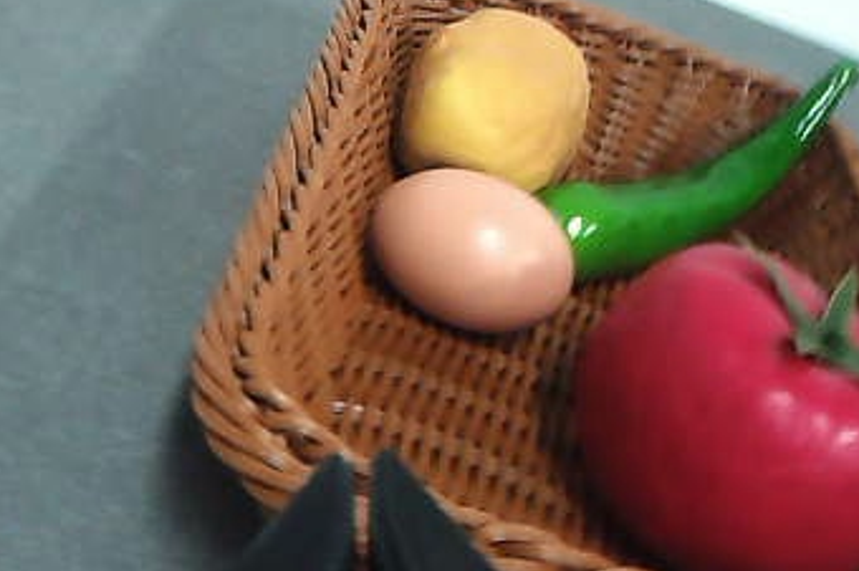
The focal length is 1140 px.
Operator: If we only count the gripper's forward direction, how far is the egg from the fingertips, in metres?
Robot: 0.184 meters
Operator: From the tips of the fingers, how far is it to the tomato, in metres?
Robot: 0.151 meters
Operator: How far forward of the tool tip is the yellow-orange fruit, along the tool axis, in metres?
Robot: 0.237 meters
Operator: Could you work out how far sideways the hand has to go to line up with the egg, in metres?
Robot: 0.029 meters right
Operator: From the jaws, how far left or right is the brown wicker basket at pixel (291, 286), in metres?
Robot: 0.017 meters left
Operator: sideways offset the green chili vs gripper
[metres]
Robot: 0.114 meters right
